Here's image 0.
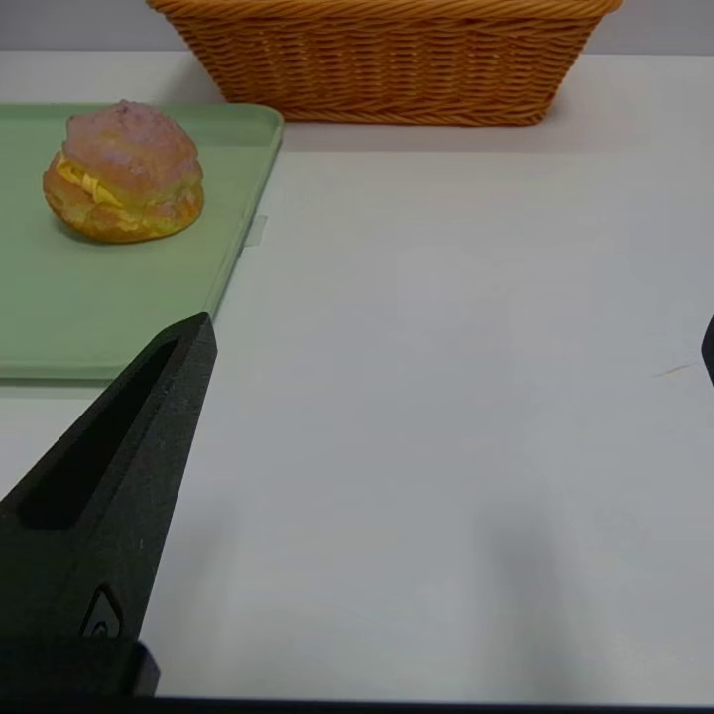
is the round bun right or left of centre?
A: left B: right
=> A
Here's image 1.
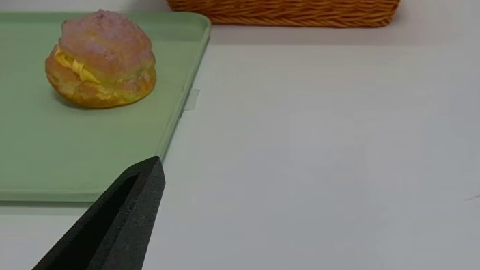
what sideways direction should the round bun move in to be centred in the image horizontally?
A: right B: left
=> A
